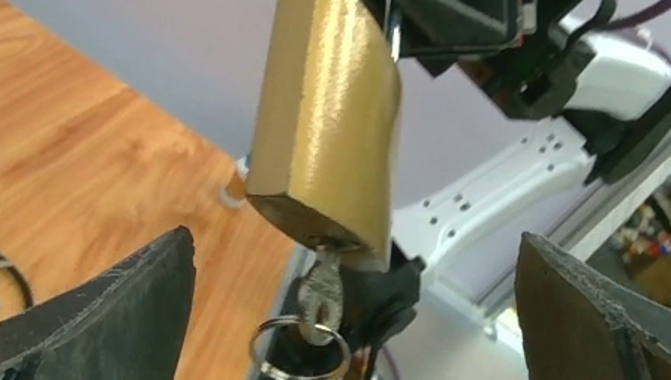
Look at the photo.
depth of the brass padlock at (x=327, y=108) ... 126 mm
closer: the spot at (x=310, y=196) or the spot at (x=667, y=118) ... the spot at (x=310, y=196)
range the brass padlock at (x=327, y=108) to the spot at (x=204, y=376) ... 437 mm
